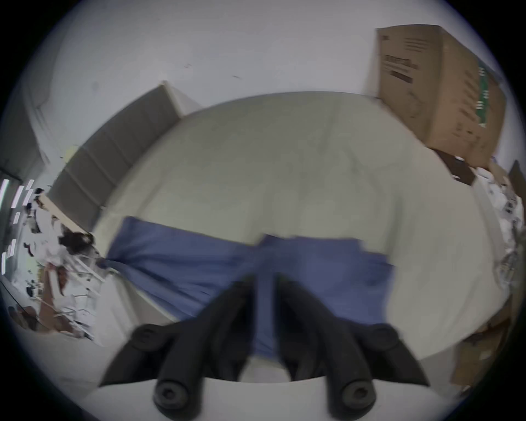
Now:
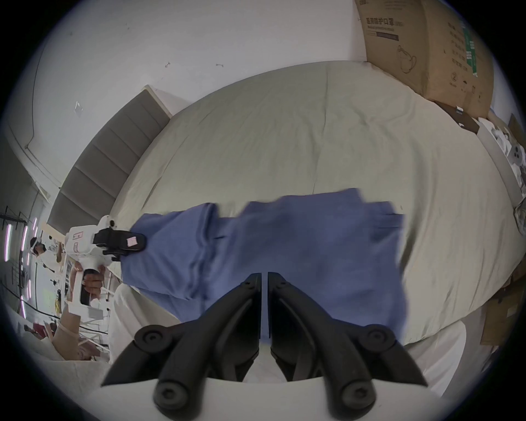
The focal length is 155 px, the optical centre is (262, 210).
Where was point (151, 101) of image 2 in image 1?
[165, 97]
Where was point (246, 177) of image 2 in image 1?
[241, 202]
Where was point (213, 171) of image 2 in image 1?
[213, 189]
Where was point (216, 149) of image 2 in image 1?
[218, 167]
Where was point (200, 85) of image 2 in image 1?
[215, 92]
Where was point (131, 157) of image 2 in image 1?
[136, 149]
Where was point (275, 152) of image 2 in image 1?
[270, 183]
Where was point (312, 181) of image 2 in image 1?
[296, 218]
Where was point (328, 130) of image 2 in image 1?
[322, 170]
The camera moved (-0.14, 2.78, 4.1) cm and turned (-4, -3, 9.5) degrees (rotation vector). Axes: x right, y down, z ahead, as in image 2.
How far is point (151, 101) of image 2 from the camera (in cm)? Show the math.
In image 1: (165, 97)
Lens distortion: too large to triangulate
Depth by eye ≈ 78.4 cm
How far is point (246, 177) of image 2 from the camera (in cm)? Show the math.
In image 1: (241, 202)
Lens distortion: small
Without the rotation = (241, 202) rotated by (4, 3, -9.5) degrees = (247, 194)
Parallax in y = 194 − 177 = 17 px
Pixels from centre = 194 − 210 = -16 px
Depth = (focal length × move down − pixels from centre × move ahead) ÷ parallax = (155 × 2.78 − (-16) × 4.1) ÷ 17 = (430.9 − (-65.6)) ÷ 17 = 496.5 ÷ 17 = 29.2 cm
